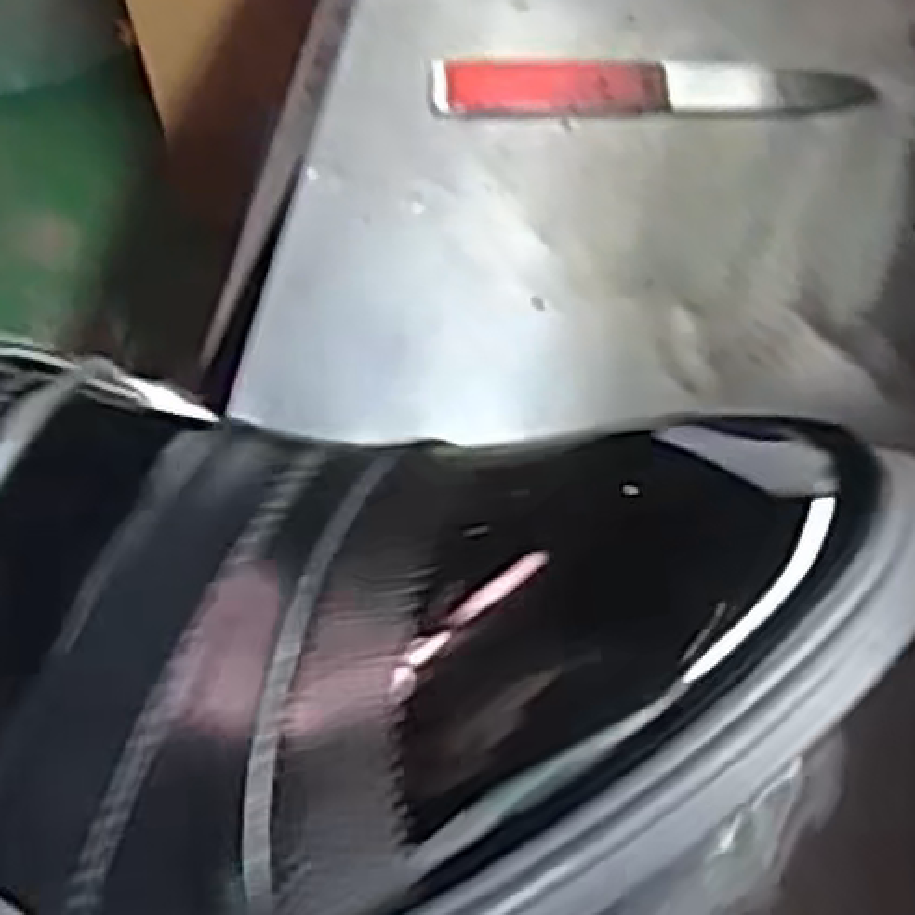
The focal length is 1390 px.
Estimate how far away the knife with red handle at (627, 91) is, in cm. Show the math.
Opposite edges: (431, 89), (877, 97)
Actual size ≈ 17.0 cm
Apparent size = √((877 - 431)² + (97 - 89)²) = 446 px
Depth = focal length × actual size / apparent size = 1390 × 17.0 / 446 = 53.0 cm
